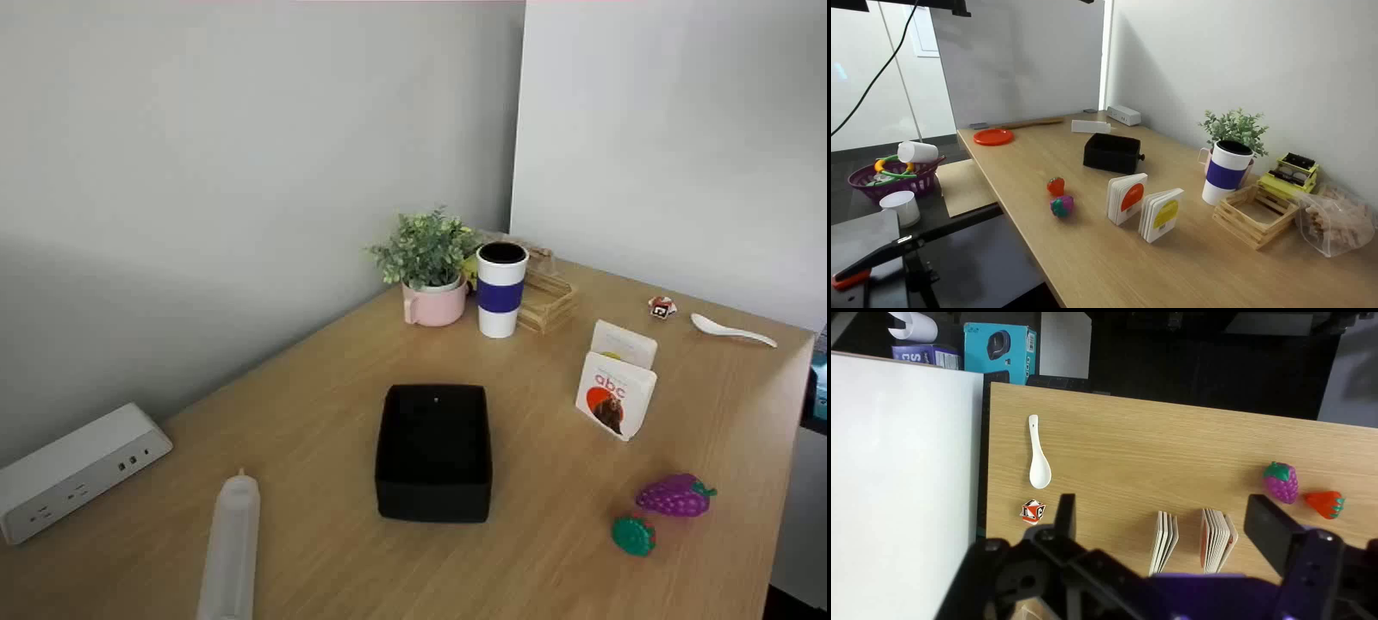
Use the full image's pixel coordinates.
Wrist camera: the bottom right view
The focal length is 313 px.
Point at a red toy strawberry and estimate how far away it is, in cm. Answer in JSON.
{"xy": [1323, 503], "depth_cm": 49.9}
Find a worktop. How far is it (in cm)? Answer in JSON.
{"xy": [1130, 441], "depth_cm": 57.1}
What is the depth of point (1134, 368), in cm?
133.0
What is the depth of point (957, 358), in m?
0.781
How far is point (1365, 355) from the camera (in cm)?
104.5
